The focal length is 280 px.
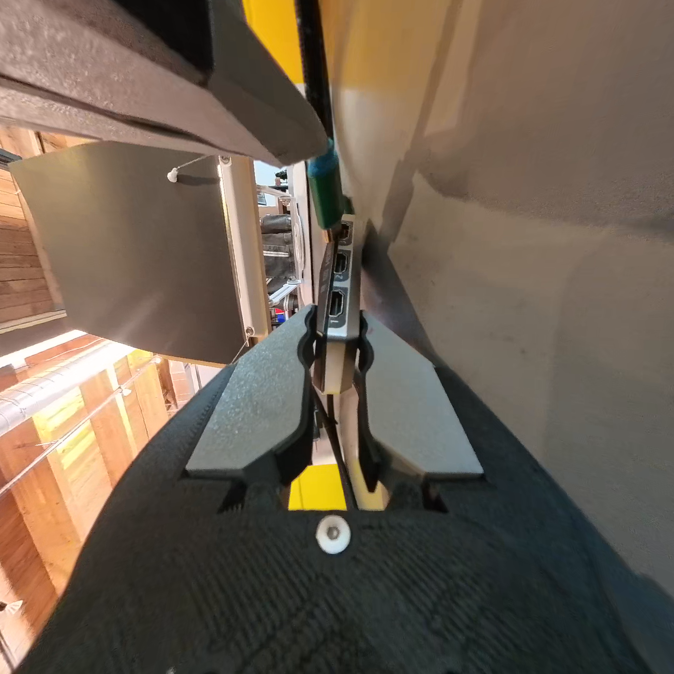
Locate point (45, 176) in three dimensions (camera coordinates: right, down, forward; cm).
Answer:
(-43.2, -23.8, 41.9)

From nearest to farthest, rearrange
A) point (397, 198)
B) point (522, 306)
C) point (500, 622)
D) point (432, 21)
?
point (500, 622)
point (522, 306)
point (432, 21)
point (397, 198)

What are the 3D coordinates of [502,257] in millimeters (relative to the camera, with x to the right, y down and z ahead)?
(41, -20, 71)

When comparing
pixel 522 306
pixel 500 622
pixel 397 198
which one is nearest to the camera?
pixel 500 622

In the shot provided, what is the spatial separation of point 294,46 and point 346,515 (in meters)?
0.317

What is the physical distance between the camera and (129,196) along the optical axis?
1.199 ft

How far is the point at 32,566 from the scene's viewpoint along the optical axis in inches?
111.04

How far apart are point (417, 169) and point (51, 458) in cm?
398.7

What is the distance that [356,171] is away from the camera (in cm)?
17.2

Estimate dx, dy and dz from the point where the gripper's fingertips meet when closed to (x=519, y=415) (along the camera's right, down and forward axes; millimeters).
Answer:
(46, 34, -82)

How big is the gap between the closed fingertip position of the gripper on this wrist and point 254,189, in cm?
24.1

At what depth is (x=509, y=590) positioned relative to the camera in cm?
4.4

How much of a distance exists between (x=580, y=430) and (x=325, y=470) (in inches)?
13.01

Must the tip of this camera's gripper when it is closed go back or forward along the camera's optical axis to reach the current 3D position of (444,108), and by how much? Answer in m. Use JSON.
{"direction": "back", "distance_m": 0.067}

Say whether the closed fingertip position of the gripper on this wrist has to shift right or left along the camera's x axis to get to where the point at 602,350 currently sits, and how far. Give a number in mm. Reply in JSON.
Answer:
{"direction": "right", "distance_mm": 48}

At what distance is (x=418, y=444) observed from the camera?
70 mm

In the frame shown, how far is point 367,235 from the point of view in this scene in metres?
0.167

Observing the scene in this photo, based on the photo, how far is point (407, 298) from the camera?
12.4 centimetres

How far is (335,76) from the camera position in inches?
7.63

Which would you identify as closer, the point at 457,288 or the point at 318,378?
the point at 457,288

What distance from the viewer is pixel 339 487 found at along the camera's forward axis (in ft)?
1.071

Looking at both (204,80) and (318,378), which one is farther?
(318,378)

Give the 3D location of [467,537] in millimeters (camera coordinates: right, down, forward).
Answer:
(23, 35, 49)

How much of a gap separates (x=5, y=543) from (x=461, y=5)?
4424mm

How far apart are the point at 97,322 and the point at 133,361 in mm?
5431

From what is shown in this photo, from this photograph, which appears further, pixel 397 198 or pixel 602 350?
pixel 397 198

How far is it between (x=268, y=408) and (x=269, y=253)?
1.907m
